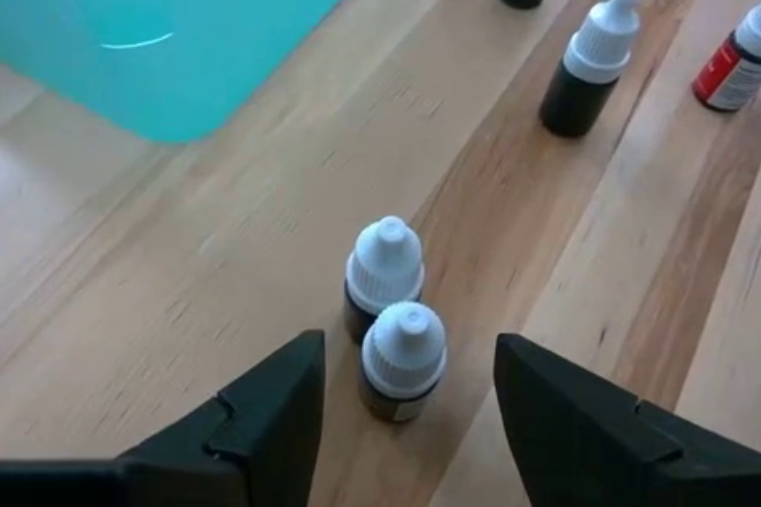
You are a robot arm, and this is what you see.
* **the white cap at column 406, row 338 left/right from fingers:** Left: 0.4 cm
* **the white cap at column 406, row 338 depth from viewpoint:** 9.9 cm
